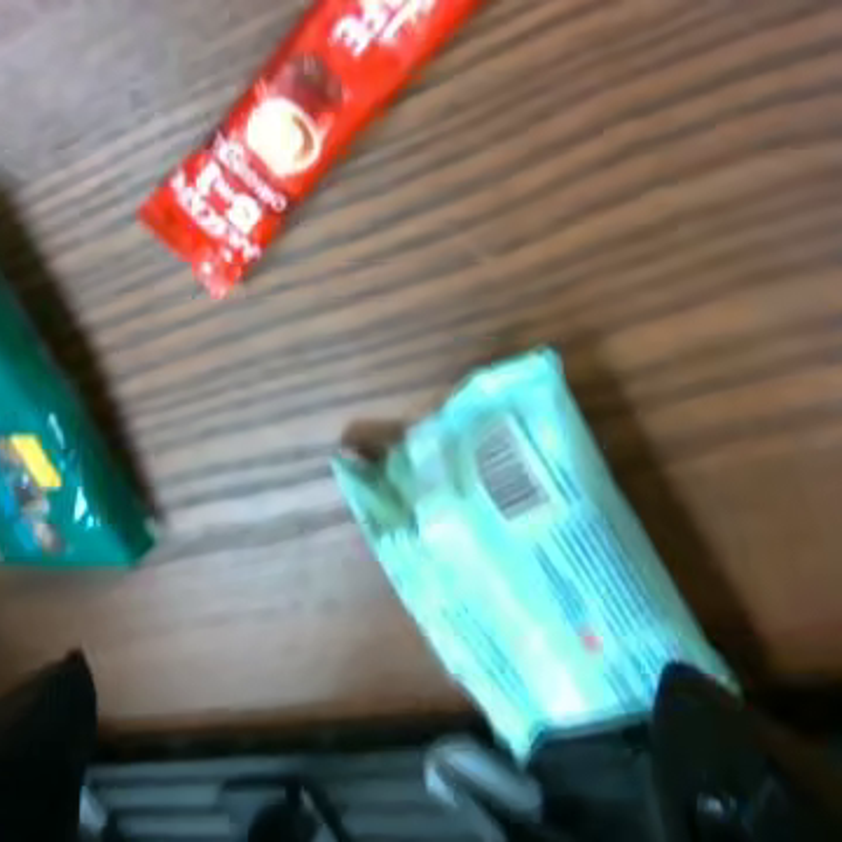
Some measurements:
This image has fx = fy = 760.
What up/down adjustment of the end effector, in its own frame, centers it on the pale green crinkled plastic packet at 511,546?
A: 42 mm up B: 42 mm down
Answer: B
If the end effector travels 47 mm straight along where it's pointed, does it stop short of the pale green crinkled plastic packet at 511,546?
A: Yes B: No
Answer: A
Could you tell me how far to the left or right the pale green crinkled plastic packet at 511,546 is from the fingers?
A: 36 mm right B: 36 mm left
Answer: A
